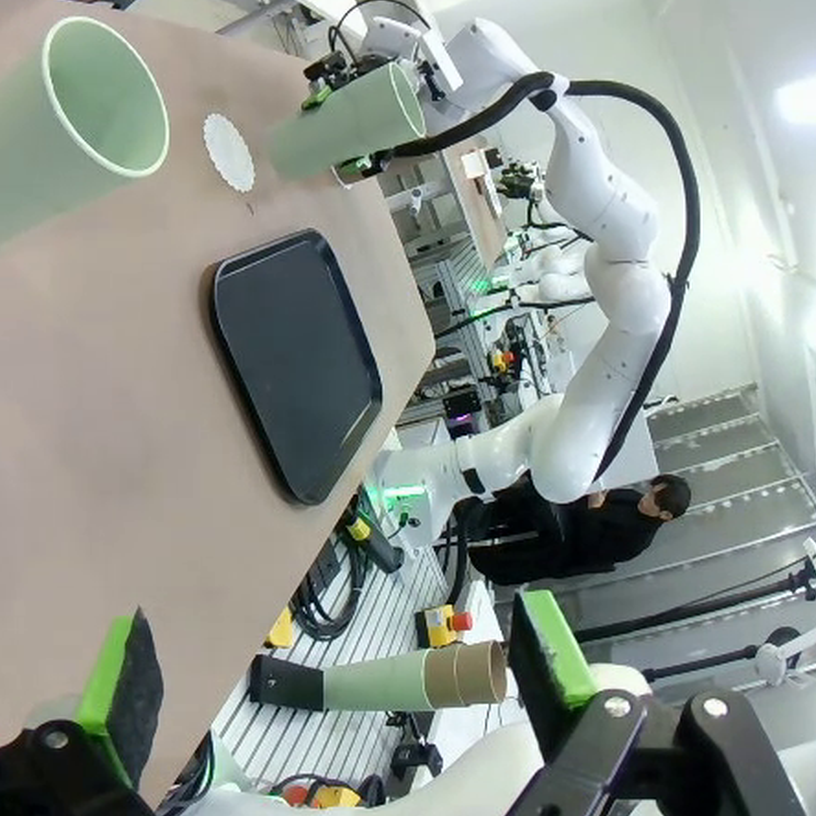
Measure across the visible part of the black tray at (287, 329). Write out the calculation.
True size ≈ 27.5 cm
Opposite edges: (257, 251), (345, 470)
Size in the image = √((345 − 257)² + (470 − 251)²) = 236 px
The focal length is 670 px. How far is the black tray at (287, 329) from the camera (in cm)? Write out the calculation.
Distance from the camera = focal length × true size / size in the image = 670 × 27.5 / 236 = 78.1 cm
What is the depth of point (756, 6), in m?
2.875
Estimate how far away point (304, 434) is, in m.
0.732
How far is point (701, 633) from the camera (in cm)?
295.2
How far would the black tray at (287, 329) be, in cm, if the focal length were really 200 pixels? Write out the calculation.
Distance from the camera = focal length × true size / size in the image = 200 × 27.5 / 236 = 23.3 cm
